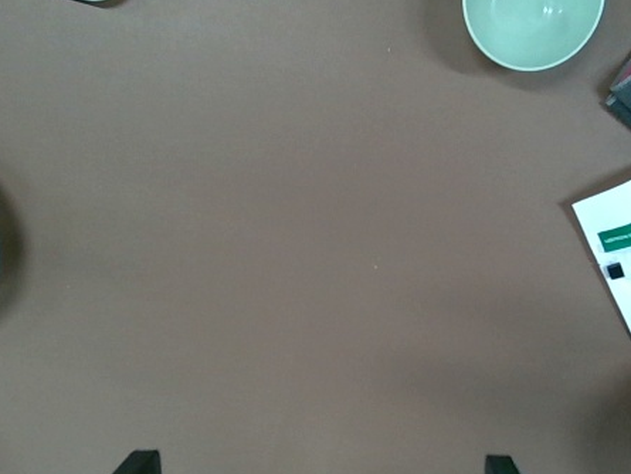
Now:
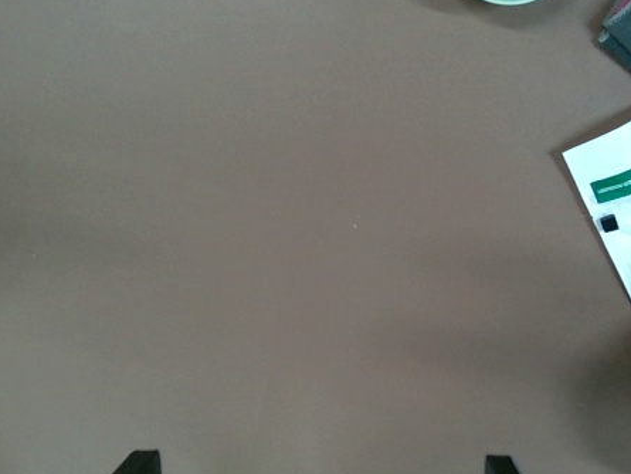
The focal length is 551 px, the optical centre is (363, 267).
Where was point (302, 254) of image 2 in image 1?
[324, 292]
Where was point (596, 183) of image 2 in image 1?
[603, 233]
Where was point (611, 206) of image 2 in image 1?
[617, 255]
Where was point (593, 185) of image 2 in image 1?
[600, 234]
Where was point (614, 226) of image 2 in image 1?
[620, 273]
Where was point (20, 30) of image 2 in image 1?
[74, 78]
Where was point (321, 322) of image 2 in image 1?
[339, 358]
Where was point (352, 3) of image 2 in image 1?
[381, 63]
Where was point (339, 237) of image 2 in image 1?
[360, 277]
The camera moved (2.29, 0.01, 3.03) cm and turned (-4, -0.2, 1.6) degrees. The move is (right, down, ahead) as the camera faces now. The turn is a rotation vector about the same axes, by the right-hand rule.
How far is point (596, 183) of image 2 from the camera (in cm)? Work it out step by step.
In image 1: (603, 233)
Lens distortion: small
Corrected for the turn = (603, 233) rotated by (4, 0.2, -1.6) degrees = (605, 187)
Shift in x = 605 - 596 = 9 px, too small to triangulate
Depth by eye ≈ 52.3 cm
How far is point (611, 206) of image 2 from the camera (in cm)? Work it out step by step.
In image 1: (617, 255)
Lens distortion: small
Corrected for the turn = (617, 255) rotated by (4, 0.2, -1.6) degrees = (619, 209)
Shift in x = 619 - 611 = 8 px, too small to triangulate
Depth by eye ≈ 53.1 cm
